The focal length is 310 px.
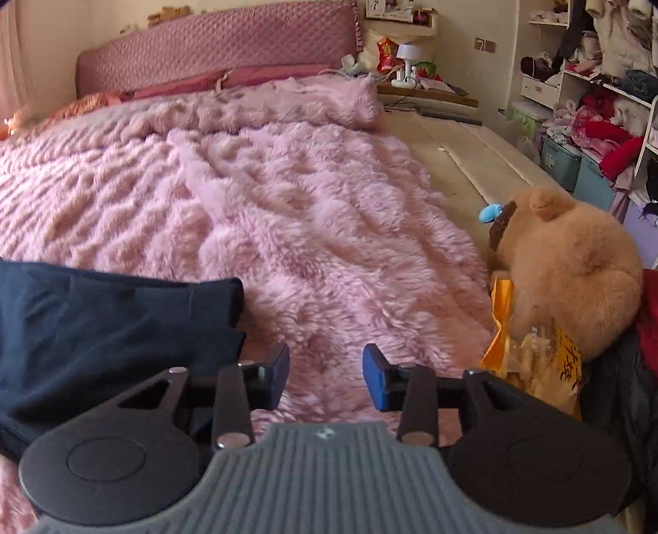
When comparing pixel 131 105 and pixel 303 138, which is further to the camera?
pixel 131 105

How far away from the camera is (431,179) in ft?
1.837

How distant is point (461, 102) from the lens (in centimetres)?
109.1

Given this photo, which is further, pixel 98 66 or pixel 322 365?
pixel 98 66

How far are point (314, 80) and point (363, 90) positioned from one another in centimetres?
37.0

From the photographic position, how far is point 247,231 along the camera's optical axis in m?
0.285

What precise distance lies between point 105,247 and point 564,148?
6.363 ft

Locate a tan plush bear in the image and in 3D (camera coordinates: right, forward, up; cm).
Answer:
(569, 262), at (19.6, 20.2, 0.5)

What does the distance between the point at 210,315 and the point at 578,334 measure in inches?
11.49

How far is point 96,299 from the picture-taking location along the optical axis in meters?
0.221

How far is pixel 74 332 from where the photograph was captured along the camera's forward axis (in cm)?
19.0

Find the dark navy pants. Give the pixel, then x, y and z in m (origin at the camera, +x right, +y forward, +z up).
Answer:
(100, 329), at (-0.179, 0.196, -0.047)

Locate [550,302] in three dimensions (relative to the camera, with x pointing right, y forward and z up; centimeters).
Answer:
(18.8, 21.9, -2.9)

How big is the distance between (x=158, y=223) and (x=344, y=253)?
23.5cm

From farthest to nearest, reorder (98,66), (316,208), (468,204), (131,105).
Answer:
(98,66), (131,105), (468,204), (316,208)

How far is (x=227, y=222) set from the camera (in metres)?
0.302

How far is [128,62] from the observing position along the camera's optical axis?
1512mm

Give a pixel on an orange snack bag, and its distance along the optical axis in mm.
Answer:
[535,362], 165 mm

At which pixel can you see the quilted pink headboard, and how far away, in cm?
(213, 44), 150.8 cm

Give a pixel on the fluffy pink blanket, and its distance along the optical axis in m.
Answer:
[288, 195], 0.362 m

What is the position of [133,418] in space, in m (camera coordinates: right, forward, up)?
(-0.045, 0.055, -0.034)

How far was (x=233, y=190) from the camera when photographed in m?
0.310
